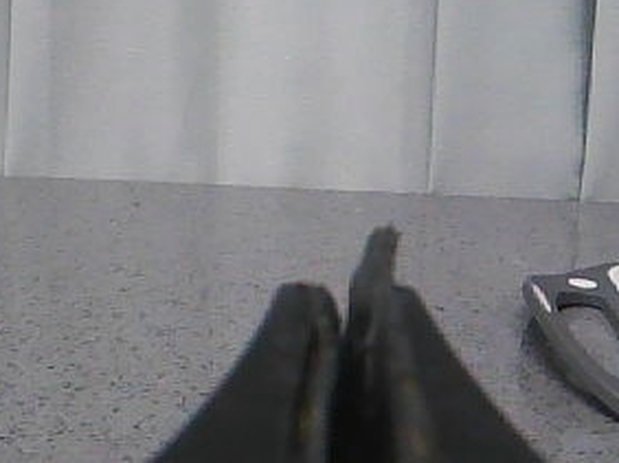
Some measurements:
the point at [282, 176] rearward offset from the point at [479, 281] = 20.2 centimeters
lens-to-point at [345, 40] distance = 77.7 centimeters
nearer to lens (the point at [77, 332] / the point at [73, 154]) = the point at [77, 332]
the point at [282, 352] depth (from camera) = 10.7 centimeters
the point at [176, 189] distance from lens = 79.7 centimeters
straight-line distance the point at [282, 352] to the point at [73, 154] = 73.0 centimeters
